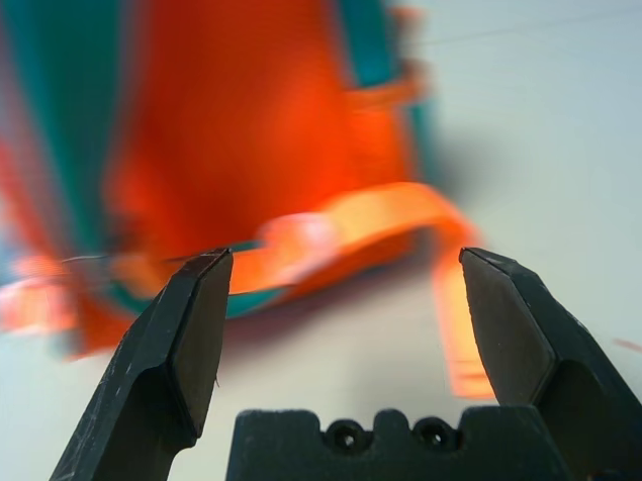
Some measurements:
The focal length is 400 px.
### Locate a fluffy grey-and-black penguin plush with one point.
Not in the image

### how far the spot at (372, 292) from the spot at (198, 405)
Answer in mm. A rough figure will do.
181 mm

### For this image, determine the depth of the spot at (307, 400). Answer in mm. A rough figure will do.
222 mm

